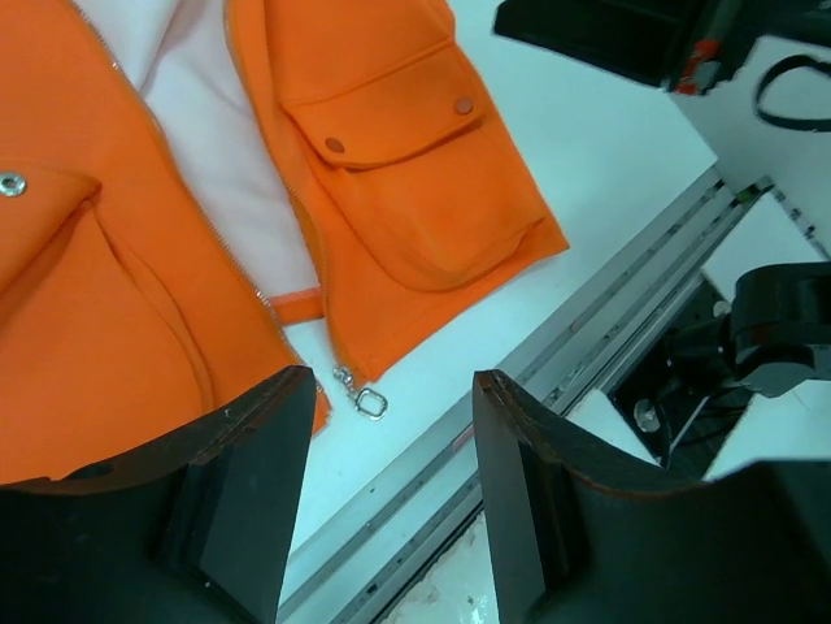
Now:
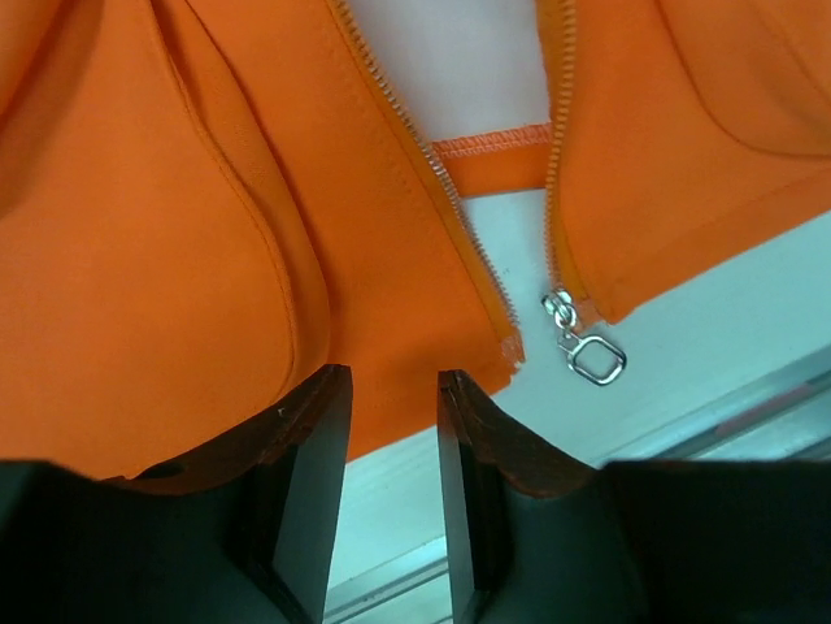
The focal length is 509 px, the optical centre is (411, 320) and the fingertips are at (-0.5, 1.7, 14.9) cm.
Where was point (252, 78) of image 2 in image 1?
[162, 270]
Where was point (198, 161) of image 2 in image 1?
[133, 310]
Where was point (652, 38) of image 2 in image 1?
[357, 247]
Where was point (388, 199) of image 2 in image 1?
[242, 324]
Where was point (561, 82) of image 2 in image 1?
[321, 266]
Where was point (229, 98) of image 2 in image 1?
[150, 279]
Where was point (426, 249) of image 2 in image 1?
[265, 351]
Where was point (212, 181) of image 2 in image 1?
[143, 319]
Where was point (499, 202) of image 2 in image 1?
[301, 327]
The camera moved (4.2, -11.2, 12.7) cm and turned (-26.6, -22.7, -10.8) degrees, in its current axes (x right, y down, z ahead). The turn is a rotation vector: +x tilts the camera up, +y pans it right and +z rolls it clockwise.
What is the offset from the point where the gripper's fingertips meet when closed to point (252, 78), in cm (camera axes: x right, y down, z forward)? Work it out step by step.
Same point in image 1: (162, 270)
Lens distortion: small
Corrected for the turn = (162, 270) rotated by (26.6, 22.7, 10.8) degrees = (398, -14)
Parallax in x = 398 - 252 = 146 px
Pixels from centre = 398 - 411 = -13 px
Depth = (focal length × move right - pixels from centre × move ahead) / parallax = (509 × 4.2 - (-13) × 12.7) / 146 = (2137.8 - (-165.1)) / 146 = 2302.9 / 146 = 15.8 cm
Right of the camera = (x - centre x) × depth / focal length = (252 - 411) × 15.8 / 509 = -4.9 cm
Down from the camera = (y - centre y) × depth / focal length = (78 - 320) × 15.8 / 509 = -7.5 cm
From the fingertips = (right, down, depth) - fingertips = (-4.9, -7.5, 15.8) - (-0.5, 1.7, 14.9) = (-4.4, -9.2, 0.9) cm
Would closing now pinch that exact spot? no
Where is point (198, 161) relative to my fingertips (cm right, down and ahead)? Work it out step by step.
Same point in image 1: (133, 310)
Lens distortion: small
Corrected for the turn = (133, 310) rotated by (26.6, 22.7, 10.8) degrees = (369, 32)
Parallax in x = 369 - 198 = 171 px
Pixels from centre = 369 - 411 = -42 px
Depth = (focal length × move right - pixels from centre × move ahead) / parallax = (509 × 4.2 - (-42) × 12.7) / 171 = (2137.8 - (-533.4)) / 171 = 2671.2 / 171 = 15.6 cm
Right of the camera = (x - centre x) × depth / focal length = (198 - 411) × 15.6 / 509 = -6.5 cm
Down from the camera = (y - centre y) × depth / focal length = (161 - 320) × 15.6 / 509 = -4.9 cm
From the fingertips = (right, down, depth) - fingertips = (-6.5, -4.9, 15.6) - (-0.5, 1.7, 14.9) = (-6.0, -6.6, 0.7) cm
Would closing now pinch that exact spot? no
